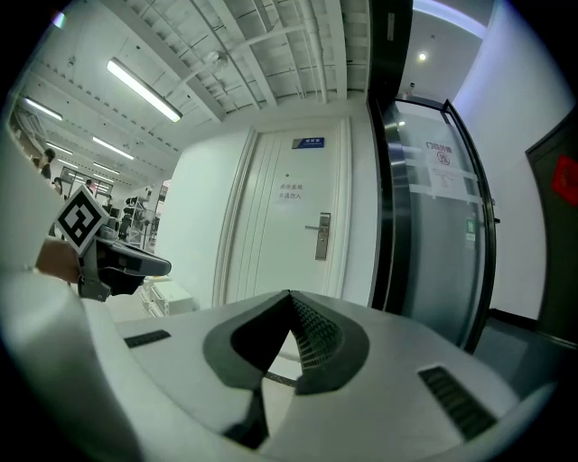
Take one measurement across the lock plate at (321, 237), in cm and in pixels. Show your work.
Actual span ≈ 34.8 cm
Edge pixels: (320, 260), (325, 213)
Span in pixels = √((325 - 320)² + (260 - 213)²) = 47 px
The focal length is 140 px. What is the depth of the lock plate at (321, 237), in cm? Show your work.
Distance = focal length × actual span / span in pixels = 140 × 34.8 / 47 = 103.7 cm
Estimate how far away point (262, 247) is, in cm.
106.7
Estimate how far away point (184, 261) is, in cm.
122.6
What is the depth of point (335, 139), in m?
1.112
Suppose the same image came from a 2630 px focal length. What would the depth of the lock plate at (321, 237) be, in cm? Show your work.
Distance = focal length × actual span / span in pixels = 2630 × 34.8 / 47 = 1947.3 cm
